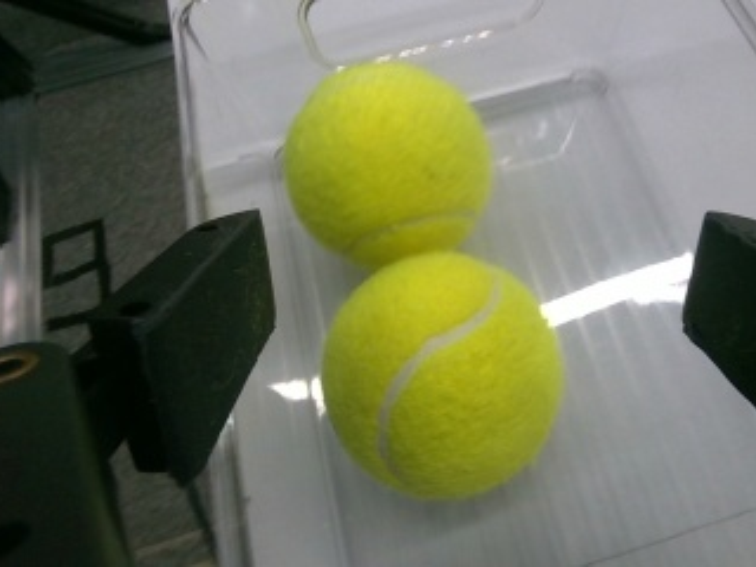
width of the tennis ball located at (440,365): 6.7 cm.
depth reading for the tennis ball located at (440,365): 12.7 cm.
